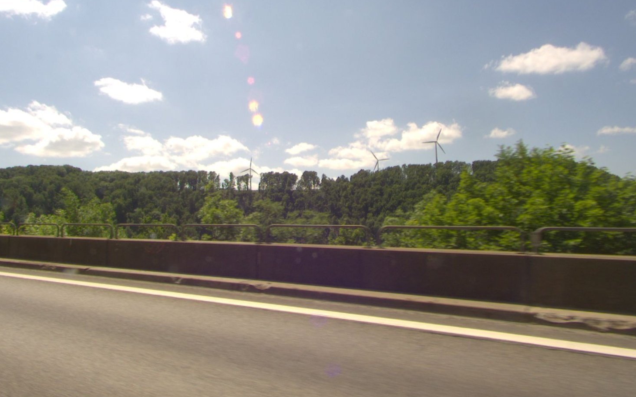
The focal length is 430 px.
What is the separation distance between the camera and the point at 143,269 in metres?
10.3

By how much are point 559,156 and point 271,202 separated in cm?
905

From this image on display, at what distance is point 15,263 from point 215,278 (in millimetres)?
7425

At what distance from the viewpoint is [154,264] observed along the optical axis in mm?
10314

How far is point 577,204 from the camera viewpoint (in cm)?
1284

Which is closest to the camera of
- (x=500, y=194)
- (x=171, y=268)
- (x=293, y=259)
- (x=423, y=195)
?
(x=293, y=259)

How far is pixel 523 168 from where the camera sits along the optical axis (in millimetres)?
14481

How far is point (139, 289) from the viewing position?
8352 millimetres

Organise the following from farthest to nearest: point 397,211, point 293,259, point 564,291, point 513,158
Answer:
point 397,211
point 513,158
point 293,259
point 564,291

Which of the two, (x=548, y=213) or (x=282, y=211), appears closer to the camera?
(x=548, y=213)

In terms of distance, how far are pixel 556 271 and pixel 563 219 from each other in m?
5.44

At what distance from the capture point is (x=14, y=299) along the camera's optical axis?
724 cm

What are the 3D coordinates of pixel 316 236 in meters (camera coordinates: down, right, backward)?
(1.37, -0.08, -15.86)

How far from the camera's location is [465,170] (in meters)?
13.8

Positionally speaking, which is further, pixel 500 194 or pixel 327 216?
pixel 327 216

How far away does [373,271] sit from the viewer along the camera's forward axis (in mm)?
7688

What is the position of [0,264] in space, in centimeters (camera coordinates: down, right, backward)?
(194, -969, -1229)

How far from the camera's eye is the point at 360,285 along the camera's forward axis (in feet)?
25.6

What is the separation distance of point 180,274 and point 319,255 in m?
3.50

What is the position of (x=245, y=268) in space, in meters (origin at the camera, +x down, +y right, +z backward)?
(1.44, -1.55, -8.98)

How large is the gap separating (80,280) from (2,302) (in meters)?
2.46

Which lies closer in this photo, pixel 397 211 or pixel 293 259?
pixel 293 259

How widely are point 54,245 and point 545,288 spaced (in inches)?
496
